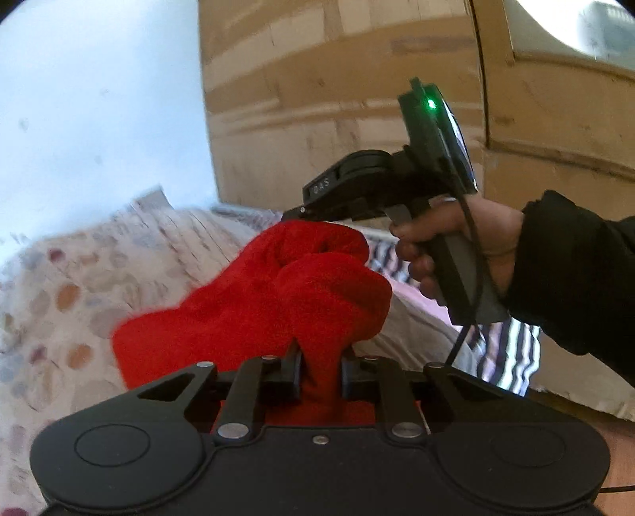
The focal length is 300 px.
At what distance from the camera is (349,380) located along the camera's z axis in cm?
9.7

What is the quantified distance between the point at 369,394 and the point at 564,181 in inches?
26.87

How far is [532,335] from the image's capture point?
1.174ft

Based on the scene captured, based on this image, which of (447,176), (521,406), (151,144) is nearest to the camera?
(521,406)

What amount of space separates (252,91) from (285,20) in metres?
0.347

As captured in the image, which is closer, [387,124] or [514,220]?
[514,220]

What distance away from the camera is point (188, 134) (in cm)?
131.2

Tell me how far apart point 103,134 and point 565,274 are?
5.202 feet

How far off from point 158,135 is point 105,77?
44.9 centimetres

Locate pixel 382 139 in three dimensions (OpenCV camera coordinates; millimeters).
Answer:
(171, -376, 759)

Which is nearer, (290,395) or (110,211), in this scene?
(290,395)

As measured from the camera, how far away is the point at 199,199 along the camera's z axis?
1472 mm

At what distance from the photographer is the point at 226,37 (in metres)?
0.993

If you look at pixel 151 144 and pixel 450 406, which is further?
pixel 151 144

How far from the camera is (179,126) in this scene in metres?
1.264

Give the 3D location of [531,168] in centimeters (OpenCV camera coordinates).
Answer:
(47.2, -23.8, 51.4)

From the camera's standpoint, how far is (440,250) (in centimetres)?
20.1

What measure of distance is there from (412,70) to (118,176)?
130.2cm

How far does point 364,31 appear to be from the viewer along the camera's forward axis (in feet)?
2.051

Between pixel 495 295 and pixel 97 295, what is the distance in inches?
22.27

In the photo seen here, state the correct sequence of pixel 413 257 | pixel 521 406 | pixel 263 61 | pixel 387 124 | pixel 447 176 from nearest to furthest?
pixel 521 406, pixel 447 176, pixel 413 257, pixel 387 124, pixel 263 61

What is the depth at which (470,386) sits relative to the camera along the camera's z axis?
7.9 cm

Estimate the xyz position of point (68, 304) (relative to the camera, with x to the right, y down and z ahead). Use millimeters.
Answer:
(-443, 54, 378)
